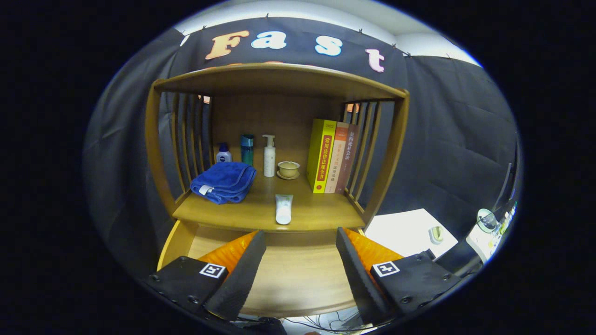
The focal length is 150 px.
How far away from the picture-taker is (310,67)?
20.5cm

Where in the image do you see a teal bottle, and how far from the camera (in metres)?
(247, 149), 0.561 metres

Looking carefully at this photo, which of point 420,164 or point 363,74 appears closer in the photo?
point 363,74

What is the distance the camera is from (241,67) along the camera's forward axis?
0.617ft

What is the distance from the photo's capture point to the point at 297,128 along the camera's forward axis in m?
0.59

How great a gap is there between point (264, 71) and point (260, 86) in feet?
0.53

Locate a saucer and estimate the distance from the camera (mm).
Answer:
[288, 178], 603 mm

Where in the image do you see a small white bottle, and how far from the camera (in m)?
(224,153), 0.565 m

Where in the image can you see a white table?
[409,232]

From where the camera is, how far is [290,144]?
61.3 cm

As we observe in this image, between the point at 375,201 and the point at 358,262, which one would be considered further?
the point at 375,201

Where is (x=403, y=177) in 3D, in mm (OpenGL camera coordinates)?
(851, -33, -1084)

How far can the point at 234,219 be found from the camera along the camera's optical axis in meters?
0.36

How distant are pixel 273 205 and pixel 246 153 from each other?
0.27 meters

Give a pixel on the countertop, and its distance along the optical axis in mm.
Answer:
(321, 211), 446 mm

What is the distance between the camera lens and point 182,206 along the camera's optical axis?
0.36 metres

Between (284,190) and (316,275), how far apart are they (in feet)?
1.15

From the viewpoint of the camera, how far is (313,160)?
546mm

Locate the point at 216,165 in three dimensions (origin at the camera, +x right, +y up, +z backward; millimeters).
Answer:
(-336, 37, -533)

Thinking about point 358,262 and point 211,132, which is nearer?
point 358,262

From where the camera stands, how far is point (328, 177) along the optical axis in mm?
503

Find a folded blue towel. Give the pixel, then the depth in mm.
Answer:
(224,181), 439 mm

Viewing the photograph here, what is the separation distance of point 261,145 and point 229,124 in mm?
175
